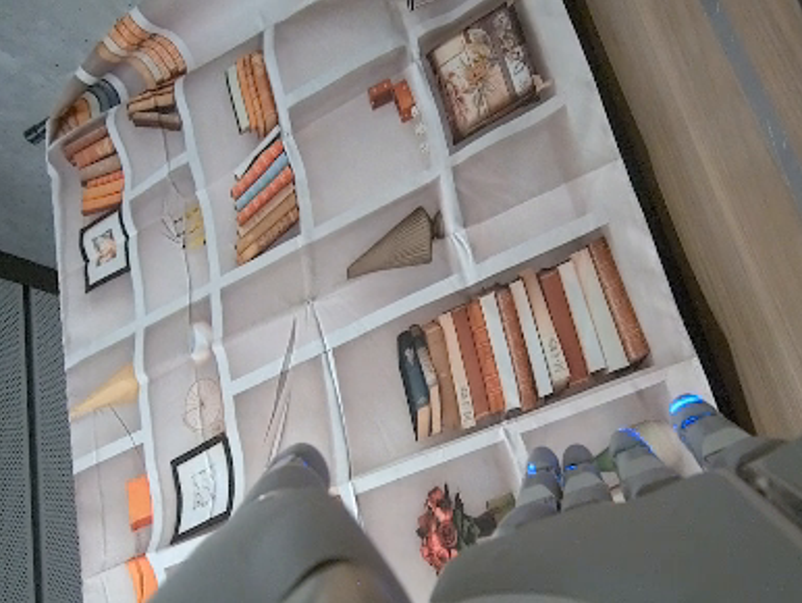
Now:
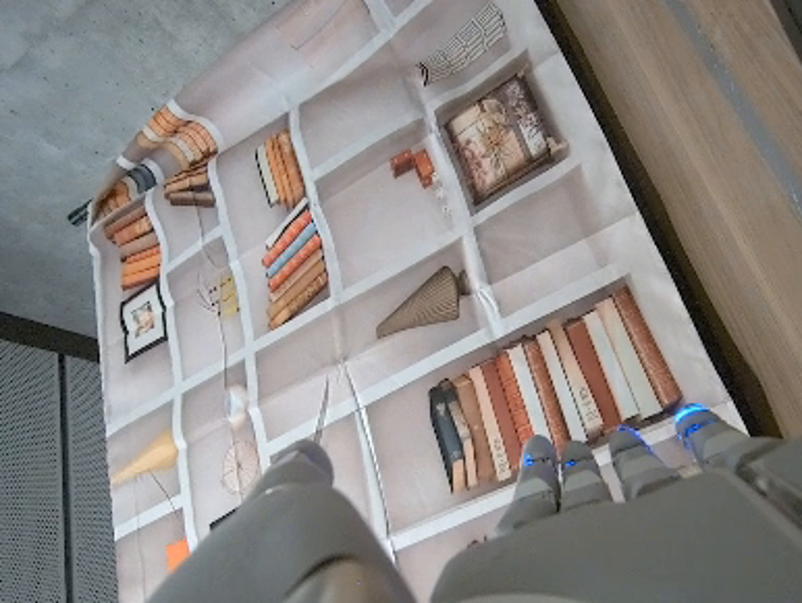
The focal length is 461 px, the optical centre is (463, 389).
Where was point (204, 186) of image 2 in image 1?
[170, 107]
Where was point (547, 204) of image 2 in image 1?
[528, 147]
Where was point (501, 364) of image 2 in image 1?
[472, 312]
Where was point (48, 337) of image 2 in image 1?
[11, 267]
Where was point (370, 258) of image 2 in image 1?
[344, 195]
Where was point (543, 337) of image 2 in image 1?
[516, 286]
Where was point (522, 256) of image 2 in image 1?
[499, 201]
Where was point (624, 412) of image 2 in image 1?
[591, 365]
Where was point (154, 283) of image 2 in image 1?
[116, 210]
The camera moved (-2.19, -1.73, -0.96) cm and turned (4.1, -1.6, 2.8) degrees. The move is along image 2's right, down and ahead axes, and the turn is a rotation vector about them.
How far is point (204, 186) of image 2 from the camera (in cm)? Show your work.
Same point in image 1: (170, 107)
Lens distortion: small, but non-square pixels can throw off triangulation
Depth ≈ 78.1 cm
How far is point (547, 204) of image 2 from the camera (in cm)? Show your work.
Same point in image 1: (528, 147)
Lens distortion: small, but non-square pixels can throw off triangulation
Depth ≈ 54.7 cm
